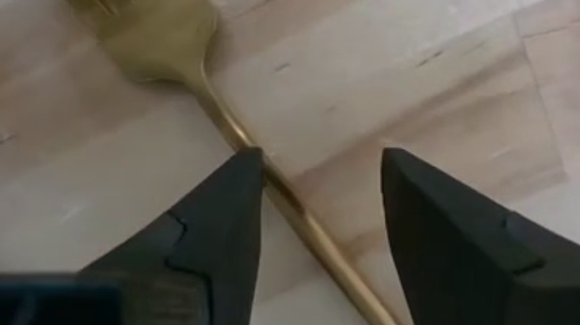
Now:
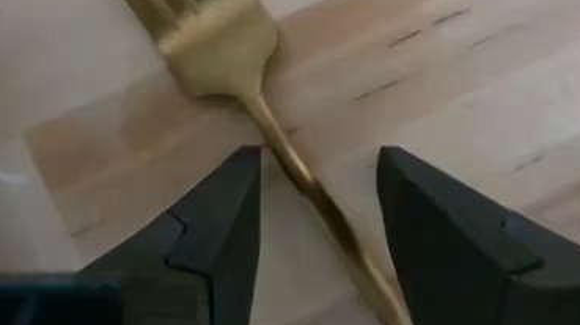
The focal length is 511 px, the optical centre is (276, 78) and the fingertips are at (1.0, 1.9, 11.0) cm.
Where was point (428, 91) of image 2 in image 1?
out of view
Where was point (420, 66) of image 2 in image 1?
out of view
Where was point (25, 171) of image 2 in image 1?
out of view
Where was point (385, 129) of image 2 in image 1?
[297, 29]
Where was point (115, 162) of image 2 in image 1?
[23, 74]
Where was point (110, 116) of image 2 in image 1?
[12, 27]
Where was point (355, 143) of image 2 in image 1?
[264, 45]
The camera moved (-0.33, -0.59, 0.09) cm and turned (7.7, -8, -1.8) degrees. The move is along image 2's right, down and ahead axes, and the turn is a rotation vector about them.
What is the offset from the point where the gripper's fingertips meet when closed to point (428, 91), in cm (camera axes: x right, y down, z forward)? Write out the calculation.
In image 1: out of view, so can't triangulate
Depth by eye ≈ 10.3 cm
Right of the camera = (x - centre x) × depth / focal length = (428 - 276) × 10.3 / 511 = 3.1 cm
Down from the camera = (y - centre y) × depth / focal length = (91 - 78) × 10.3 / 511 = 0.3 cm
From the fingertips = (right, down, depth) - fingertips = (3.1, 0.3, 10.3) - (1.0, 1.9, 11.0) = (2.1, -1.6, -0.7) cm
Between the fingers? maybe
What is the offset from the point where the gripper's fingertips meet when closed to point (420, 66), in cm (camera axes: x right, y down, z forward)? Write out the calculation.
In image 1: out of view, so can't triangulate
Depth by eye ≈ 10.2 cm
Right of the camera = (x - centre x) × depth / focal length = (420 - 276) × 10.2 / 511 = 2.9 cm
Down from the camera = (y - centre y) × depth / focal length = (66 - 78) × 10.2 / 511 = -0.2 cm
From the fingertips = (right, down, depth) - fingertips = (2.9, -0.2, 10.2) - (1.0, 1.9, 11.0) = (1.9, -2.1, -0.8) cm
Between the fingers? no
